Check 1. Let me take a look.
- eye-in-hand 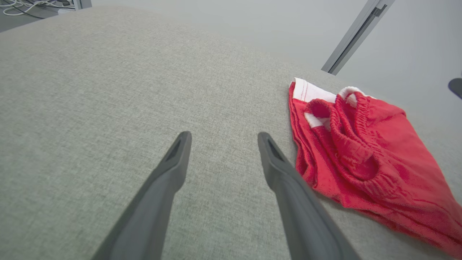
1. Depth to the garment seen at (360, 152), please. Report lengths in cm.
14.4cm
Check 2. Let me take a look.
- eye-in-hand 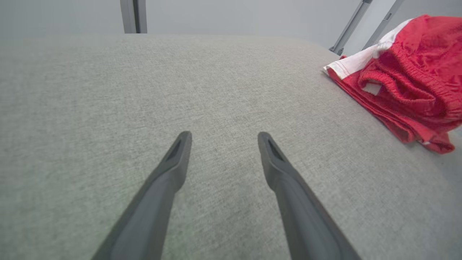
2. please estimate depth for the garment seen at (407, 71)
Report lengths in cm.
20.4cm
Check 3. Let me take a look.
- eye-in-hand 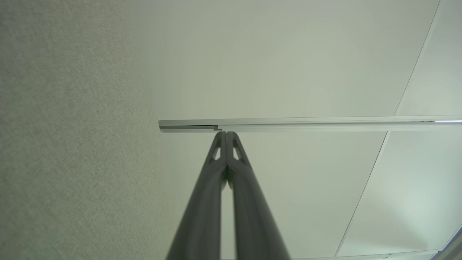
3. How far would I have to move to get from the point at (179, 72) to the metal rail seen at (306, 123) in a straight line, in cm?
52.5cm
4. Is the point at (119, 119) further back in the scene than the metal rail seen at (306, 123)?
Nope
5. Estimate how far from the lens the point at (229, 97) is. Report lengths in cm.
69.2cm
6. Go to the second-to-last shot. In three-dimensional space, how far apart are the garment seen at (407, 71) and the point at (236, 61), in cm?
20.6cm
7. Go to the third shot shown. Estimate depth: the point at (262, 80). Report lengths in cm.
64.8cm
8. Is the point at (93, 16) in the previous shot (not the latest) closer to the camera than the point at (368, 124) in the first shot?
Nope
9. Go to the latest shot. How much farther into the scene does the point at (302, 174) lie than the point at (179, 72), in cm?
14.7cm
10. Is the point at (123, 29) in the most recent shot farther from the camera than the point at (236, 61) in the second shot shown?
Yep
